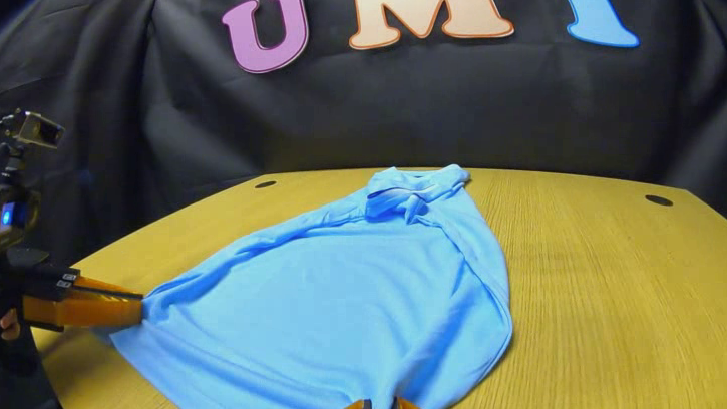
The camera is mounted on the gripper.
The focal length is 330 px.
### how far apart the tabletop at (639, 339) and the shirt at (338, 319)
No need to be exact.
I'd say 220mm.

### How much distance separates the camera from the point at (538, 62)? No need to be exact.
The camera is 542mm from the point at (538, 62).

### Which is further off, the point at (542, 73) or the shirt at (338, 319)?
The point at (542, 73).

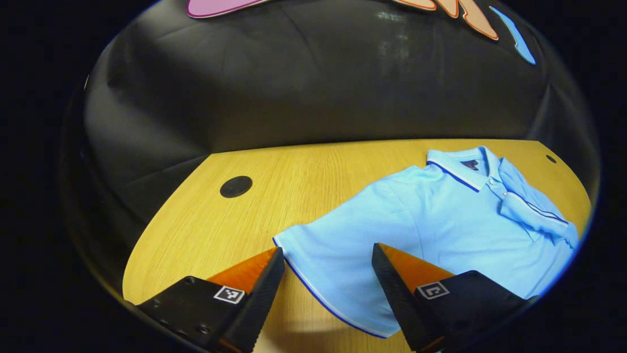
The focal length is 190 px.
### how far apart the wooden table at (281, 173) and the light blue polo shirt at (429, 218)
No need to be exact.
I'd say 210mm.

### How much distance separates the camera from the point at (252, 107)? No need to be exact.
The camera is 296mm from the point at (252, 107).

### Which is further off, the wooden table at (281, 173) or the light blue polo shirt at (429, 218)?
The wooden table.

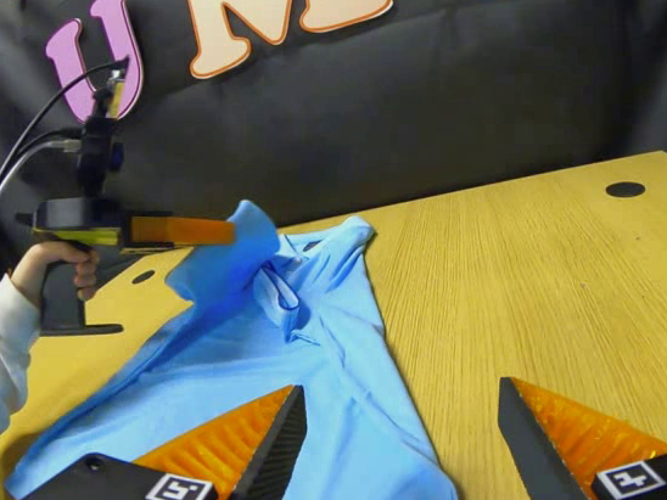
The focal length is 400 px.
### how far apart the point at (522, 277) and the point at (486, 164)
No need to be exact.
I'd say 322mm.

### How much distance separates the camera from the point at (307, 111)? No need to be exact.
The camera is 597mm from the point at (307, 111).

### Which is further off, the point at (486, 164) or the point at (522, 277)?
The point at (486, 164).

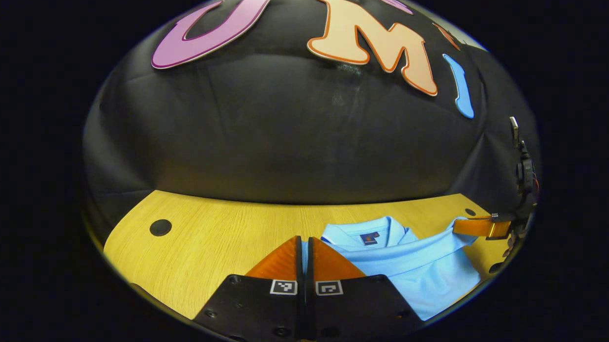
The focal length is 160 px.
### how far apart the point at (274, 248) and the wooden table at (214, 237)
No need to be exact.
I'd say 101mm.

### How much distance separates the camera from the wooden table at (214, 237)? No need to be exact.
The camera is 202mm from the wooden table at (214, 237).

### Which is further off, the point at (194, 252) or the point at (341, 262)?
The point at (194, 252).

